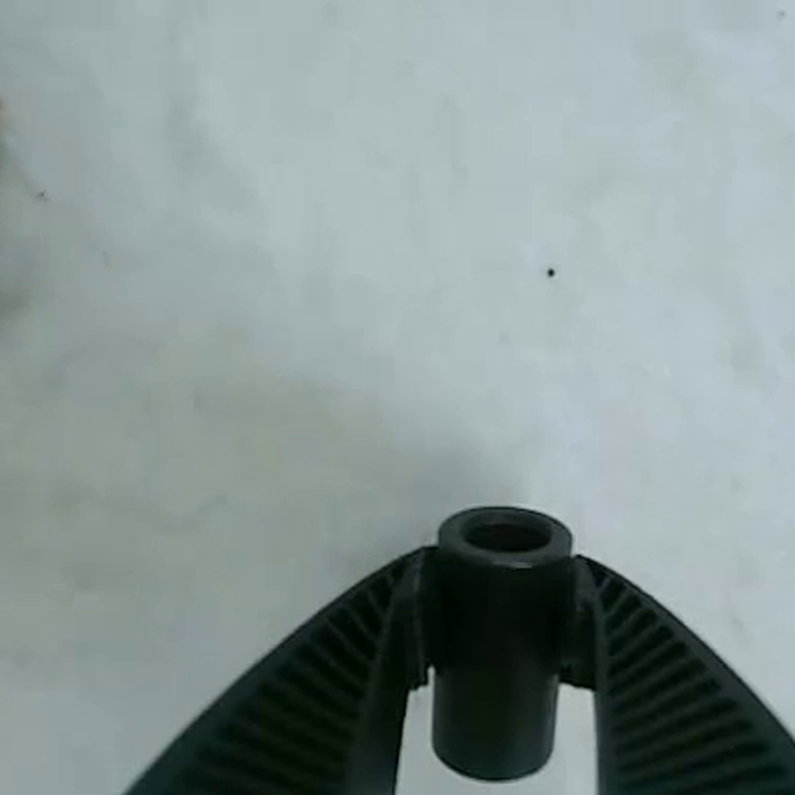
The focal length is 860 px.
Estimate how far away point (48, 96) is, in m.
0.121
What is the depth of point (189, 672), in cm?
14.4
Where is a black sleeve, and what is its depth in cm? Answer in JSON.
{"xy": [504, 656], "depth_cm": 11.9}
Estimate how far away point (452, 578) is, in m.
0.118
